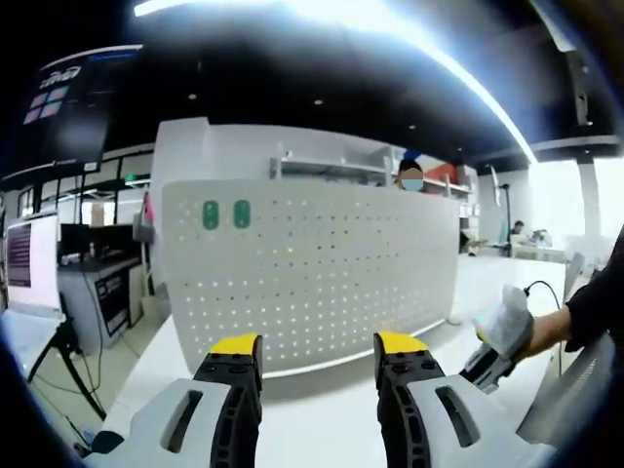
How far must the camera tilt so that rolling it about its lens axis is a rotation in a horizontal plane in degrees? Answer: About 87 degrees.
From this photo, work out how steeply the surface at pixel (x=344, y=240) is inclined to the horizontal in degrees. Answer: About 89 degrees.
